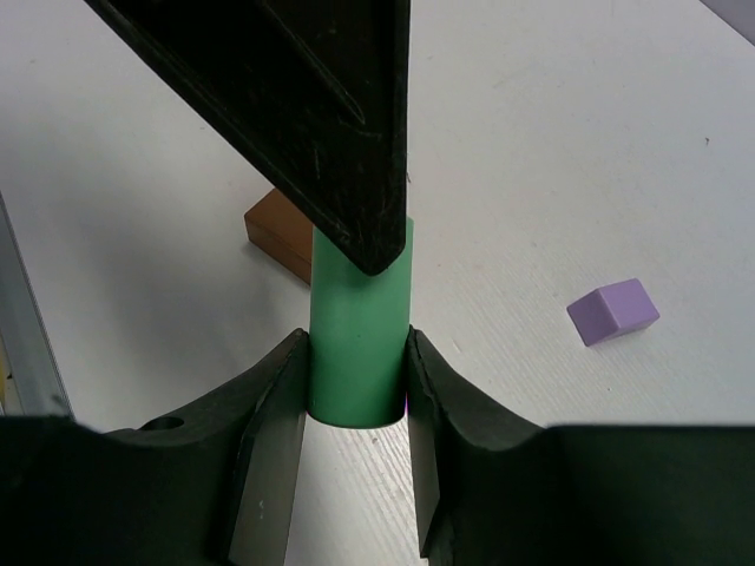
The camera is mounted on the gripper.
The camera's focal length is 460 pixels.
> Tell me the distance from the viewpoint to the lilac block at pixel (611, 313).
28.9 cm
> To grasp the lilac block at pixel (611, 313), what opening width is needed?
3.2 cm
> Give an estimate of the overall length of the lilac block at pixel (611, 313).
5.0 cm
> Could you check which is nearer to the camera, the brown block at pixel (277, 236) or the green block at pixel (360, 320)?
The green block
